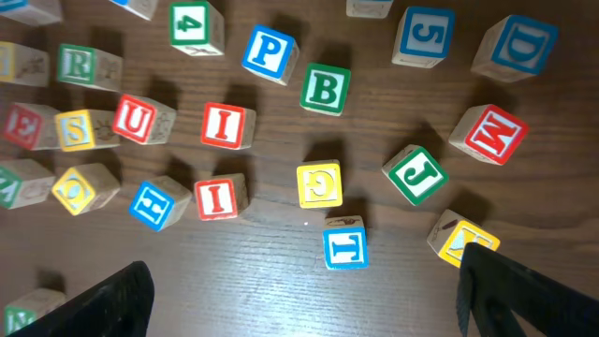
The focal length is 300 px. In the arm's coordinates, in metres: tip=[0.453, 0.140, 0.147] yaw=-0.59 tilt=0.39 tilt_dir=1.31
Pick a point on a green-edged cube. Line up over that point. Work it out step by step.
Green-edged cube: pixel (328, 79)
Where the gripper would land: (320, 207)
Error right in the picture: about 0.005 m
Error up in the picture: about 0.088 m
Picture right, in the arm's axes = (cos(yaw), sin(yaw)) = (cos(-0.59), sin(-0.59)) = (0.831, -0.556)
Picture up, in the arm's axes = (-sin(yaw), cos(yaw)) = (0.556, 0.831)
Move = error right * picture right + error up * picture up = 0.005 * (0.831, -0.556) + 0.088 * (0.556, 0.831) = (0.053, 0.070) m
Goal = tip + move = (0.453, 0.140) + (0.053, 0.070) = (0.506, 0.210) m
Length of the move = sqrt(0.053^2 + 0.070^2) = 0.088 m
Lined up to begin with (within 0.02 m)? 0.088 >= 0.02, so no
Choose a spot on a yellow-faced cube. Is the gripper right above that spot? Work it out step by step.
Yellow-faced cube: pixel (319, 173)
Where the gripper would land: (320, 207)
Error right in the picture: about -0.002 m
Error up in the picture: about 0.024 m
Picture right, in the arm's axes = (cos(yaw), sin(yaw)) = (cos(-0.59), sin(-0.59)) = (0.831, -0.556)
Picture up, in the arm's axes = (-sin(yaw), cos(yaw)) = (0.556, 0.831)
Move = error right * picture right + error up * picture up = -0.002 * (0.831, -0.556) + 0.024 * (0.556, 0.831) = (0.012, 0.021) m
Goal = tip + move = (0.453, 0.140) + (0.012, 0.021) = (0.465, 0.161) m
Length of the move = sqrt(0.012^2 + 0.021^2) = 0.024 m
Lined up (within 0.02 m)? 0.024 >= 0.02, so no
